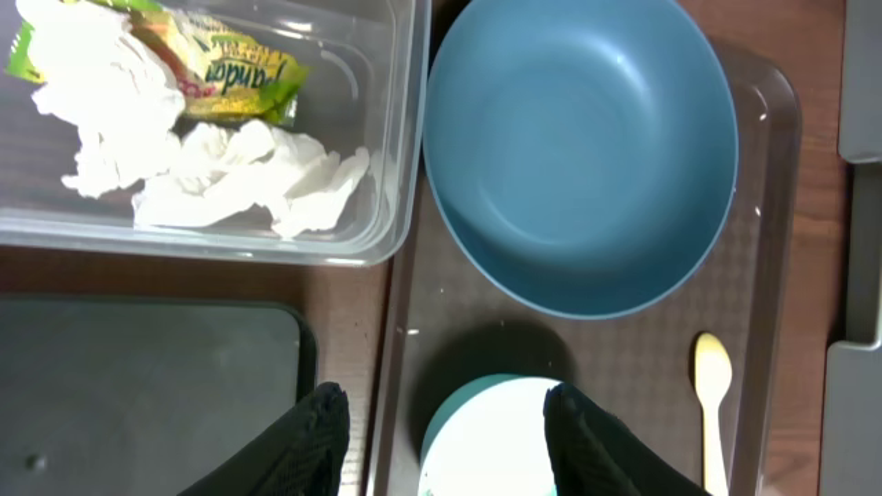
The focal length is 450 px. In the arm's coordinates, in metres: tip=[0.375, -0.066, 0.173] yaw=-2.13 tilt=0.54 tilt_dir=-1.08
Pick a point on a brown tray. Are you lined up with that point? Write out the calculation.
Brown tray: at (463, 335)
Spot straight below the gripper: (356, 305)
Gap right in the image ~ 0.068 m
Gap up in the image ~ -0.020 m
Image right, in the arm's axes = (cos(yaw), sin(yaw)) = (cos(-2.13), sin(-2.13)) = (-0.531, -0.848)
Image up, in the arm's axes = (-sin(yaw), cos(yaw)) = (0.848, -0.531)
Move = gap right * image right + gap up * image up = 0.068 * (-0.531, -0.848) + (-0.020) * (0.848, -0.531) = (-0.053, -0.047) m
Target = tip + move = (0.375, -0.066) + (-0.053, -0.047) = (0.322, -0.113) m
Length of the move = sqrt((-0.053)**2 + (-0.047)**2) = 0.071 m
Lined up (within 0.02 m)? 0.071 >= 0.02, so no
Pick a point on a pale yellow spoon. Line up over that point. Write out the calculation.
Pale yellow spoon: at (711, 357)
Spot straight below the gripper: (356, 305)
Gap right in the image ~ 0.261 m
Gap up in the image ~ -0.043 m
Image right, in the arm's axes = (cos(yaw), sin(yaw)) = (cos(-2.13), sin(-2.13)) = (-0.531, -0.848)
Image up, in the arm's axes = (-sin(yaw), cos(yaw)) = (0.848, -0.531)
Move = gap right * image right + gap up * image up = 0.261 * (-0.531, -0.848) + (-0.043) * (0.848, -0.531) = (-0.175, -0.198) m
Target = tip + move = (0.375, -0.066) + (-0.175, -0.198) = (0.200, -0.264) m
Length of the move = sqrt((-0.175)**2 + (-0.198)**2) = 0.264 m
Lined up before moving (within 0.02 m)? 0.264 >= 0.02, so no
